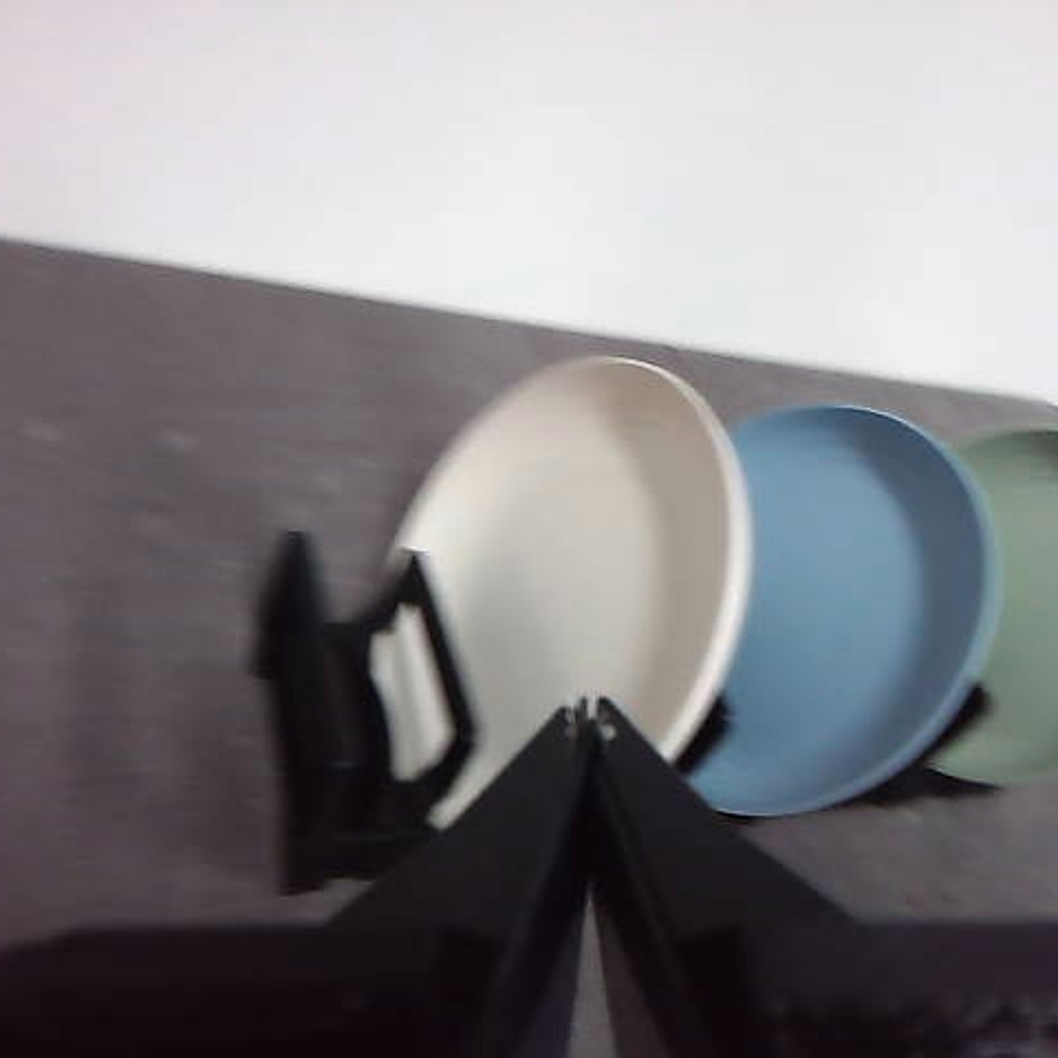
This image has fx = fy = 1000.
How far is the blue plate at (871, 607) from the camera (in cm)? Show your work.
Real span ≈ 18.3 cm
Opposite edges: (831, 803), (878, 413)
Span in the image = sqrt((878 - 831)^2 + (803 - 413)^2) = 393 px
Depth = focal length * real span / span in the image = 1000 * 18.3 / 393 = 46.6 cm
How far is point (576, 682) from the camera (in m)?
0.413
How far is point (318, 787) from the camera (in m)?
0.357
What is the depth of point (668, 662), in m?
0.371
